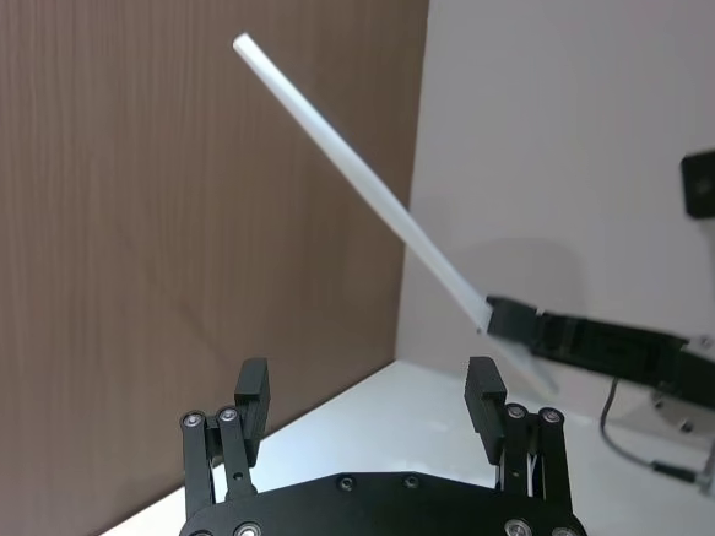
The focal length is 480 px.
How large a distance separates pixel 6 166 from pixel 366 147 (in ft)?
1.486

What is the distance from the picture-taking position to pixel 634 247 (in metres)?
0.660

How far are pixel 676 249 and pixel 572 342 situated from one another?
520 millimetres

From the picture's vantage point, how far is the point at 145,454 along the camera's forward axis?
1.490 ft

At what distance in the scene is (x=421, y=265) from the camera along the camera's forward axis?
2.758 ft

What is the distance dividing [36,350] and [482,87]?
2.186 feet

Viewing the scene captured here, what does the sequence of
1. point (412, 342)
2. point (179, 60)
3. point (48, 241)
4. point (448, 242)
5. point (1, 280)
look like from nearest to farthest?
point (1, 280) → point (48, 241) → point (179, 60) → point (448, 242) → point (412, 342)

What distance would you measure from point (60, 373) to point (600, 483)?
580 mm

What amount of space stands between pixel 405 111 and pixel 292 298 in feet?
1.184

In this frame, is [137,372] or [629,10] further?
[629,10]

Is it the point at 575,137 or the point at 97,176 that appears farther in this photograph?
the point at 575,137

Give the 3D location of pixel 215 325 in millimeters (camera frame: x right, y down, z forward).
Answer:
(-149, 60, 501)

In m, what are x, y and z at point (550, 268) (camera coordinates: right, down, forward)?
(0.289, 0.000, 0.727)

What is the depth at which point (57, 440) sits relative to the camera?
37.7 centimetres

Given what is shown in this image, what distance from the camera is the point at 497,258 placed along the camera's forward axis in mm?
766

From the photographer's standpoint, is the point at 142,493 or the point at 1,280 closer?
the point at 1,280

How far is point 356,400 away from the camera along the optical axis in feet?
2.393

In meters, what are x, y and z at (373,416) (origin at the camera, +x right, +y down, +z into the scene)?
(0.023, 0.211, 0.683)

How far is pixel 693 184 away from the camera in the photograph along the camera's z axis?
28.7 cm

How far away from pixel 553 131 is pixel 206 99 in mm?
491

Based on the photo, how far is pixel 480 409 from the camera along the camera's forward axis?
0.163m

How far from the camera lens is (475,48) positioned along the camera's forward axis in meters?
0.734

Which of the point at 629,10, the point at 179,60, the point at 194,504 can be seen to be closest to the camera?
the point at 194,504
